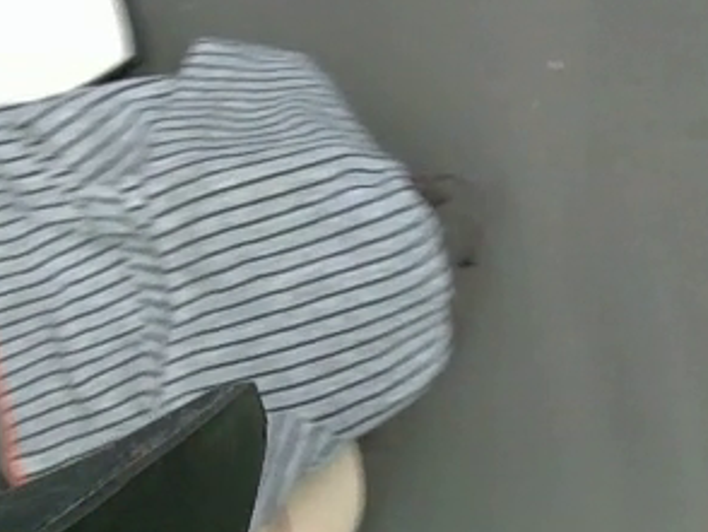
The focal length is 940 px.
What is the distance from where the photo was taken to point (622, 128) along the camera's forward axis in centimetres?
35.4

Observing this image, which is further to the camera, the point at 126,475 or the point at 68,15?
the point at 68,15

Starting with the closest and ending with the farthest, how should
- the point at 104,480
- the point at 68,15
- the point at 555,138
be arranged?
the point at 104,480 < the point at 555,138 < the point at 68,15

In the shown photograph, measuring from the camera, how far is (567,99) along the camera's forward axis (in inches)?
14.19

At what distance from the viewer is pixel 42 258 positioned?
35.5cm

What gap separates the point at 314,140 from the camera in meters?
0.315

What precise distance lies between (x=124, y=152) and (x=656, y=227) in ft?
0.619

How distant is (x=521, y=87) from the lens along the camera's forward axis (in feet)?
1.196

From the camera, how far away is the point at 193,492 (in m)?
0.125

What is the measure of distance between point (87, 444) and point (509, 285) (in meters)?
0.154

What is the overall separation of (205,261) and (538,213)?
12.3 cm

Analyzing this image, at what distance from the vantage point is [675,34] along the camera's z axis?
0.360 metres

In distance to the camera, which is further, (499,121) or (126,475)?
(499,121)

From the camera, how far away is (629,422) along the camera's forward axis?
325 mm

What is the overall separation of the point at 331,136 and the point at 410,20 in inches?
3.54

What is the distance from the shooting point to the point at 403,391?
0.310 m

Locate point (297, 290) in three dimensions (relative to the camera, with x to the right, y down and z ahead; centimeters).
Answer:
(-1.7, 0.8, 30.6)

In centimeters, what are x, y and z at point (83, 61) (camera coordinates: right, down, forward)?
(-9.9, -7.6, 37.3)

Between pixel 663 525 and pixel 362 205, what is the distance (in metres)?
0.152

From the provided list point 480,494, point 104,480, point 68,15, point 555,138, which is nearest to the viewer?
point 104,480

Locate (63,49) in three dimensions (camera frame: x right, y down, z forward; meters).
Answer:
(-0.107, -0.081, 0.377)

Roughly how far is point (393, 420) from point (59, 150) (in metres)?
0.144
